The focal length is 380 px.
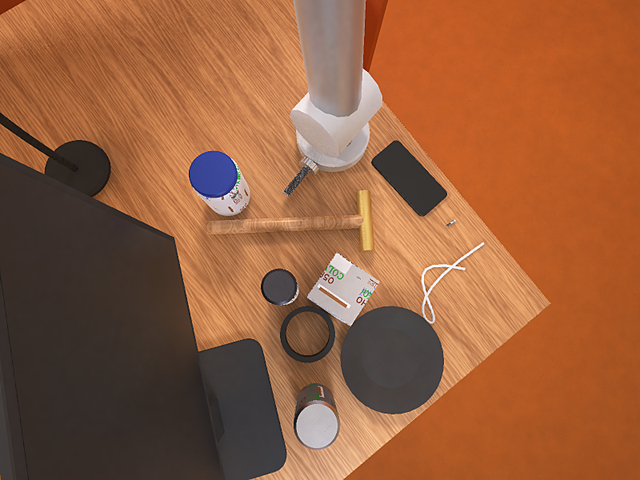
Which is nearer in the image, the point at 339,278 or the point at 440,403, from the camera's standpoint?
the point at 339,278

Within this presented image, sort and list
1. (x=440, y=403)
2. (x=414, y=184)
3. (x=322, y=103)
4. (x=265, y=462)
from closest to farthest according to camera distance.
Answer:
(x=322, y=103)
(x=265, y=462)
(x=414, y=184)
(x=440, y=403)

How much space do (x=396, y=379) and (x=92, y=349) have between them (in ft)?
1.63

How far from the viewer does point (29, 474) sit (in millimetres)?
213

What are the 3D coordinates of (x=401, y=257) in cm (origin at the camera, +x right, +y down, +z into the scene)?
(14.9, 3.2, 69.3)

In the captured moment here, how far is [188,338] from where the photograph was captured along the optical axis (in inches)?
21.10

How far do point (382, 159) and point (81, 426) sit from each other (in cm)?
60.3

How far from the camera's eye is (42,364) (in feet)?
0.80

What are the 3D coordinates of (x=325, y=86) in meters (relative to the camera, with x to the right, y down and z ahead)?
(0.007, -0.204, 0.500)

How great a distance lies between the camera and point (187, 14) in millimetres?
759

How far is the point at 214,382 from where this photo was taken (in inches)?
25.09

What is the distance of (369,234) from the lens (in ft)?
2.20

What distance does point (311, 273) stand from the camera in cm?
68.3

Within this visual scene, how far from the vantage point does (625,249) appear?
5.053 feet

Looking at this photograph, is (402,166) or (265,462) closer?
(265,462)

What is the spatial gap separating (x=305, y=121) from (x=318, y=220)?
17.4 cm

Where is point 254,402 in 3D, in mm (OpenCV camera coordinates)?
(-111, 273, 634)

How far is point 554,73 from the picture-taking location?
5.448 ft

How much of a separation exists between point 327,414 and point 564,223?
1459 millimetres

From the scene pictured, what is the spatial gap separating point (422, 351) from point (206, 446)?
37.4 centimetres

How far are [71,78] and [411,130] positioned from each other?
1.24 meters

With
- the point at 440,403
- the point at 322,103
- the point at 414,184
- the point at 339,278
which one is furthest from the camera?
the point at 440,403

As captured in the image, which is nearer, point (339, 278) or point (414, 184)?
point (339, 278)
